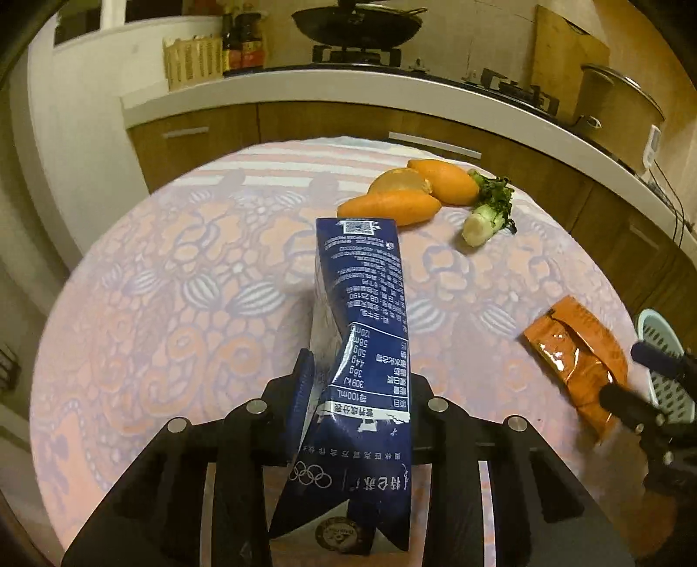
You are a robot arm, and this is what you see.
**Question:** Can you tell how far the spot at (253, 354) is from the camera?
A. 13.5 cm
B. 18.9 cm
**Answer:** A. 13.5 cm

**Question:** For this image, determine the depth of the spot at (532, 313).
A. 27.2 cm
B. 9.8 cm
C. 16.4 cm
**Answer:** C. 16.4 cm

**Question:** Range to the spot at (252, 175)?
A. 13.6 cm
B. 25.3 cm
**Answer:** B. 25.3 cm

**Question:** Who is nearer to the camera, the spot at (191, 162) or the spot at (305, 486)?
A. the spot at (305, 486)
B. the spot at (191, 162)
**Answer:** A. the spot at (305, 486)

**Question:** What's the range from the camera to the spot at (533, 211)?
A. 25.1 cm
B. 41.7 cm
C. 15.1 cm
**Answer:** A. 25.1 cm

